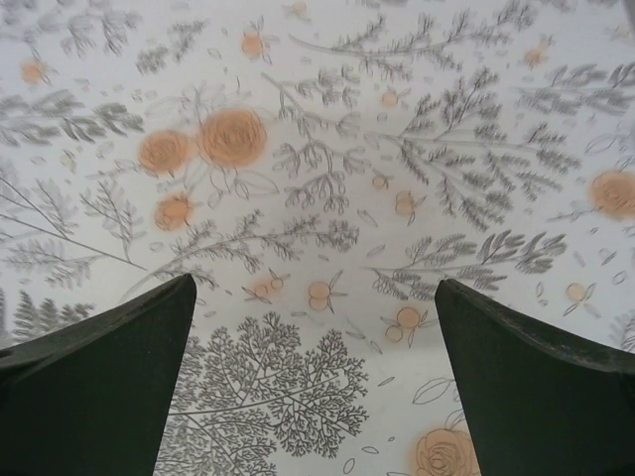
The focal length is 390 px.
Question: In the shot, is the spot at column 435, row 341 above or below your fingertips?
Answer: below

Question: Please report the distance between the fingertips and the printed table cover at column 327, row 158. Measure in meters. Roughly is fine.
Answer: 0.10

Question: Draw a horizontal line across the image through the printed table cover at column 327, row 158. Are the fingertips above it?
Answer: no

